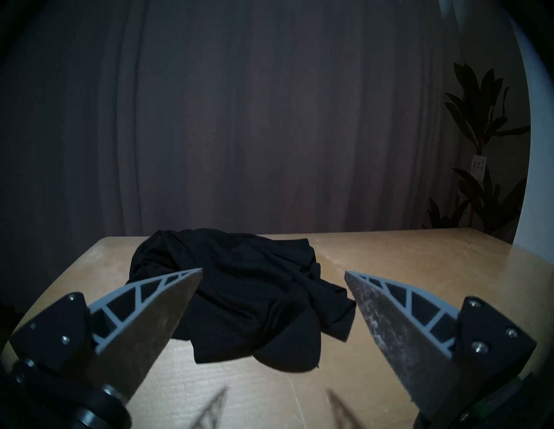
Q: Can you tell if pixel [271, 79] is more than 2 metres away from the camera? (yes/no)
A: no
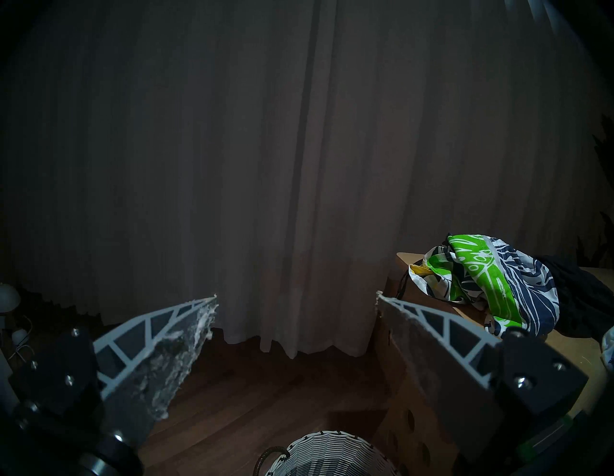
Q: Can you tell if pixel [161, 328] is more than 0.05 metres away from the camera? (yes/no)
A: yes
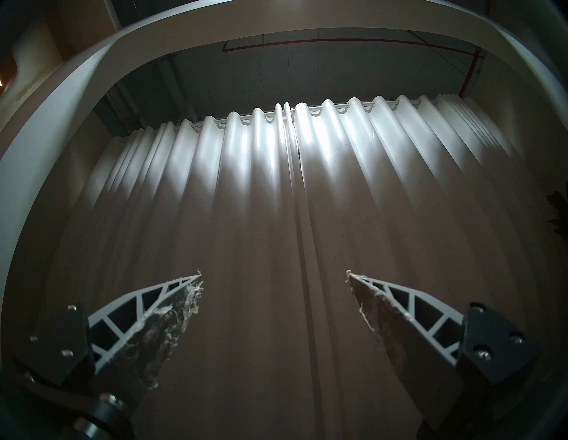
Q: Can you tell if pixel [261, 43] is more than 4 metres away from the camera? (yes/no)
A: no
